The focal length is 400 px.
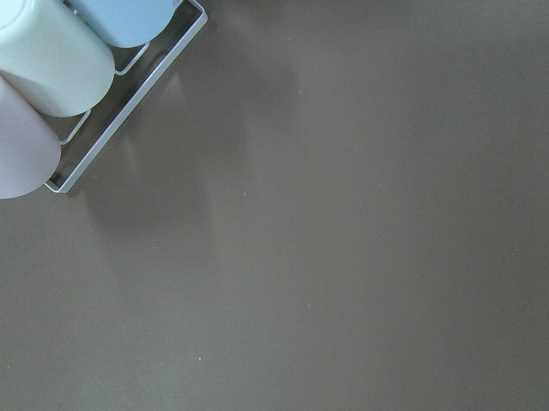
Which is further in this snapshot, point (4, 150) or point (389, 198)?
point (389, 198)

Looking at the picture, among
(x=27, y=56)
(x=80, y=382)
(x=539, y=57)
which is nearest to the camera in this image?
(x=27, y=56)

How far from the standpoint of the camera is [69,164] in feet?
1.30

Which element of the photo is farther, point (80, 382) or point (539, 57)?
point (80, 382)

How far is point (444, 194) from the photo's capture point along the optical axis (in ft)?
1.23

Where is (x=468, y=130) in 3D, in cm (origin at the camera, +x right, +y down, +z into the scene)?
(18.1, -7.2, 37.3)

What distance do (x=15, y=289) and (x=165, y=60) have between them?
0.28 metres

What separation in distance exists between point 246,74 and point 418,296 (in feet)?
0.88

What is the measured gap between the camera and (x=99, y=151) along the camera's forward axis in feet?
1.31

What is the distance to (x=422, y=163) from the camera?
37.6 centimetres

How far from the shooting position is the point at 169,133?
39.3 cm

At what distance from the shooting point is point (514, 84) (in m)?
0.37

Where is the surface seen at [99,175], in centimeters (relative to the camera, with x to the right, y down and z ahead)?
(-17.4, -3.3, 39.8)

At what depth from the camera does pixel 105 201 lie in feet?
1.30

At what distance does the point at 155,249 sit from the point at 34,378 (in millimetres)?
182

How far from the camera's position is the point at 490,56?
0.37m

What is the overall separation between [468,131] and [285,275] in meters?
0.22

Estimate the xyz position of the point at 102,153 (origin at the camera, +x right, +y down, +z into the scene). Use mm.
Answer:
(-172, -54, 398)

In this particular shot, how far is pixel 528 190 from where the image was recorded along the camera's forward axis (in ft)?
1.21

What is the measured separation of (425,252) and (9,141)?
0.35m

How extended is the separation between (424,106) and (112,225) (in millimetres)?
323

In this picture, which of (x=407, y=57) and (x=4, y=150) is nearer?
(x=4, y=150)

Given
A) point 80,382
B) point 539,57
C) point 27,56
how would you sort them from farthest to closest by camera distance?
point 80,382
point 539,57
point 27,56
